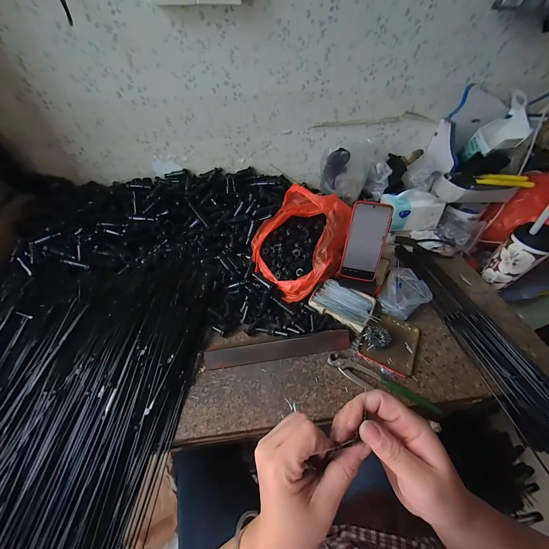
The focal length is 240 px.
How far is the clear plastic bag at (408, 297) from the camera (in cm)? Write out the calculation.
Edges: (383, 311), (422, 280)
Physical size ≈ 11.2 cm
Apparent size = √((422 - 383)² + (311 - 280)²) = 50 px
Depth = focal length · physical size / apparent size = 240 · 11.2 / 50 = 53.8 cm
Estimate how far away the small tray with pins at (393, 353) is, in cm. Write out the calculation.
Edges: (358, 347), (413, 370)
Physical size ≈ 12.2 cm
Apparent size = √((413 - 358)² + (370 - 347)²) = 60 px
Depth = focal length · physical size / apparent size = 240 · 12.2 / 60 = 48.8 cm
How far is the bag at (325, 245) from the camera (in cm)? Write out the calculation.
Edges: (337, 197), (272, 283)
Physical size ≈ 25.1 cm
Apparent size = √((337 - 272)² + (283 - 197)²) = 108 px
Depth = focal length · physical size / apparent size = 240 · 25.1 / 108 = 55.8 cm
